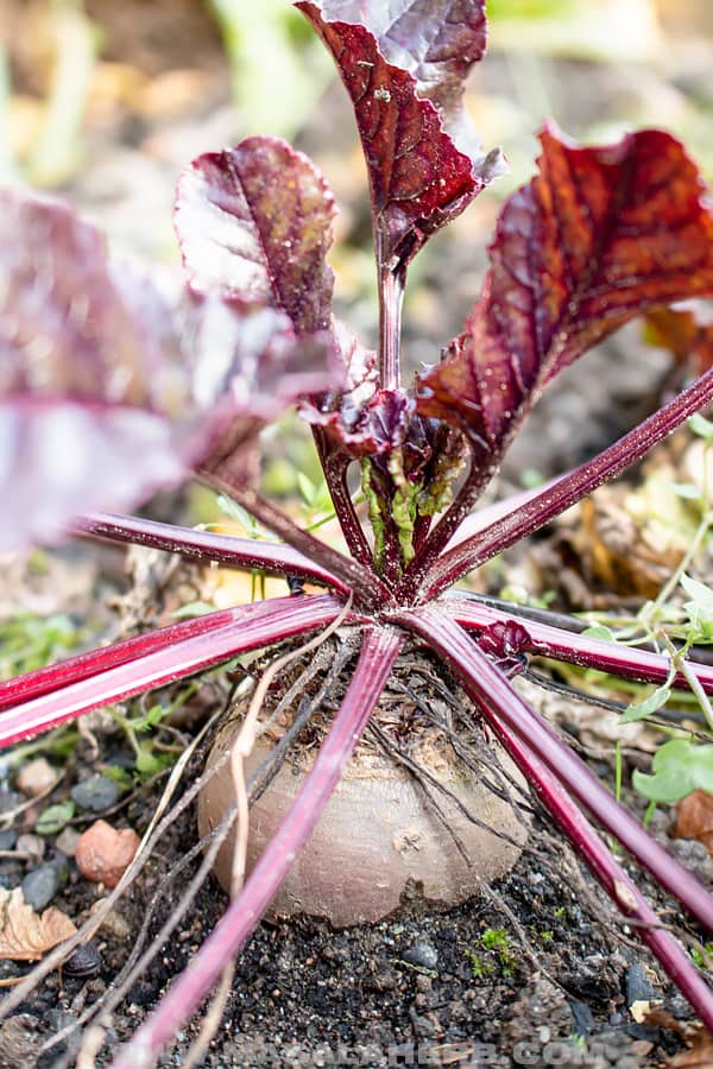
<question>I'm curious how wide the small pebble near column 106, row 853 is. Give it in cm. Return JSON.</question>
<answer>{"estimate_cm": 1.5}</answer>
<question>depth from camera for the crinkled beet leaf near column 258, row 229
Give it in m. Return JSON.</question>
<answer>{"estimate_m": 0.377}</answer>
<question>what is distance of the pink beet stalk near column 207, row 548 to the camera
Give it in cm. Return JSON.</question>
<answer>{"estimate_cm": 40.1}</answer>
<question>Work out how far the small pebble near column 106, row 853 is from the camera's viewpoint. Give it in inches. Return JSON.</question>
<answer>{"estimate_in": 17.0}</answer>
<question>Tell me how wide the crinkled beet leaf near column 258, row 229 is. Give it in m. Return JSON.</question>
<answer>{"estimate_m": 0.038}</answer>
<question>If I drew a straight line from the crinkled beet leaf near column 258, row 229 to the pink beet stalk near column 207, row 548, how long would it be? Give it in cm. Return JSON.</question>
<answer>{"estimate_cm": 8.0}</answer>
